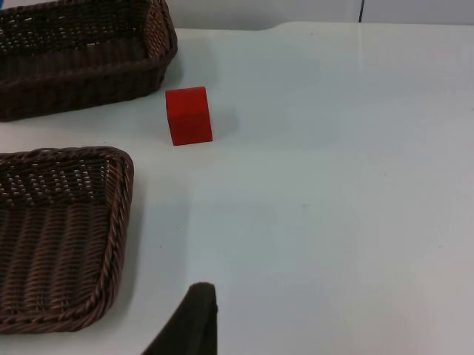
[INFO] the red cube located at (187, 103) measured width (mm): 49
